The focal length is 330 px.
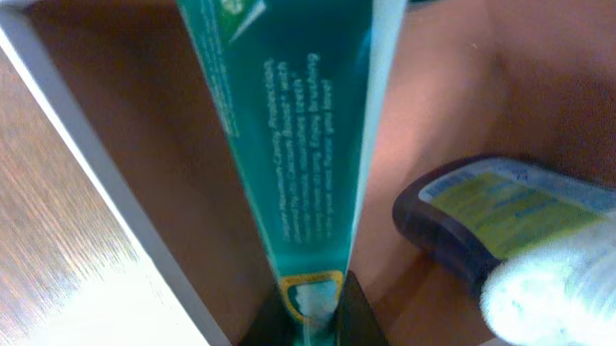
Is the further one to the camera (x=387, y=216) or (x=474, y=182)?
(x=387, y=216)

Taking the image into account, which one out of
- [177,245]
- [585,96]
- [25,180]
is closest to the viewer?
[177,245]

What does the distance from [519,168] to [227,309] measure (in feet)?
0.528

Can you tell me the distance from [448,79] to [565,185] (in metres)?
0.085

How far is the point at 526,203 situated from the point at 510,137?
8.6 centimetres

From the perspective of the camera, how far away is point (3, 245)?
0.185m

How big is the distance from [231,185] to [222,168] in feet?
0.039

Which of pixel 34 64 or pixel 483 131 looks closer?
pixel 34 64

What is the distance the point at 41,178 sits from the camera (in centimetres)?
17.8

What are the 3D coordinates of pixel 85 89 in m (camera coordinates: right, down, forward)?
(-0.073, -0.028, 0.104)

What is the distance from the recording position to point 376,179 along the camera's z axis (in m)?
0.204

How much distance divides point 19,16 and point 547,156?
237 mm

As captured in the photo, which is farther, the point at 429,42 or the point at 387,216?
the point at 387,216

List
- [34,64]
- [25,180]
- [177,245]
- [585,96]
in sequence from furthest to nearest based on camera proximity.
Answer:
1. [25,180]
2. [585,96]
3. [177,245]
4. [34,64]

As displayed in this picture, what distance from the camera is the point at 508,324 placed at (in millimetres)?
121

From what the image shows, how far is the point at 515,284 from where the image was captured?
0.117 meters

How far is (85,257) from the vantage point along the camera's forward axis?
19.3 cm

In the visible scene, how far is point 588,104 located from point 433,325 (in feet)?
0.422

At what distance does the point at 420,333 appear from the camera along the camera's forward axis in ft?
0.540

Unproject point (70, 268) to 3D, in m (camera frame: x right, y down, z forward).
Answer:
(-0.146, 0.059, 0.194)

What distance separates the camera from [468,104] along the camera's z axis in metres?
0.200

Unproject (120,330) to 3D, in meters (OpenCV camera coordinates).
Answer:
(-0.124, 0.104, 0.209)

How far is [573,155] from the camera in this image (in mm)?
167
